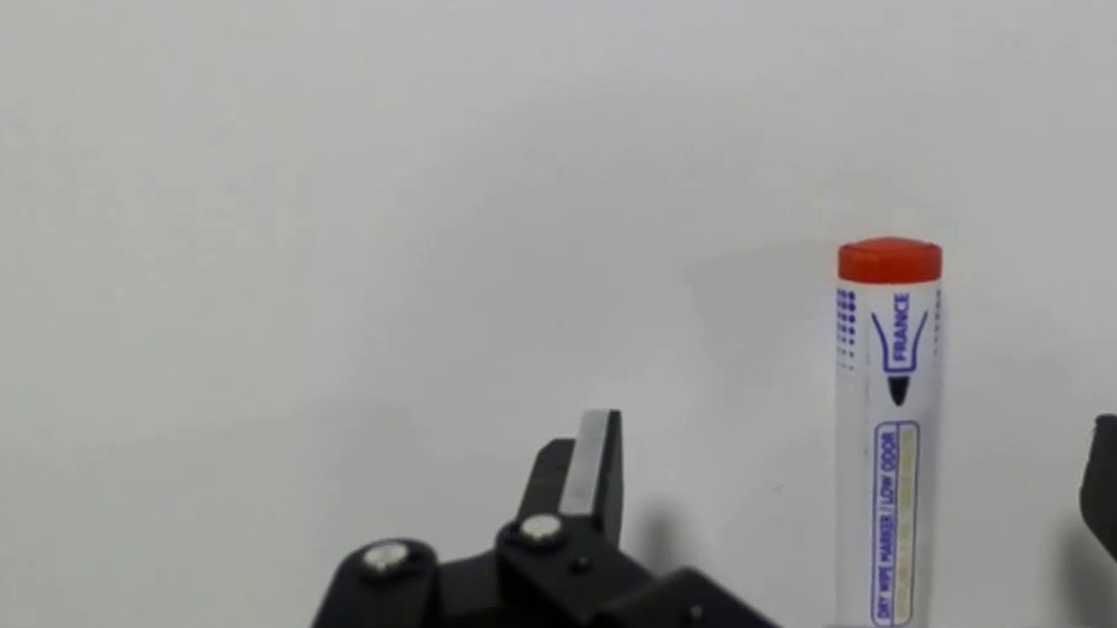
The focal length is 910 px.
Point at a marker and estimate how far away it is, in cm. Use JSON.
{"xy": [890, 267], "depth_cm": 16.7}
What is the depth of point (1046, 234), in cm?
18.3
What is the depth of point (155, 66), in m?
0.169
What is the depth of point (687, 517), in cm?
19.6
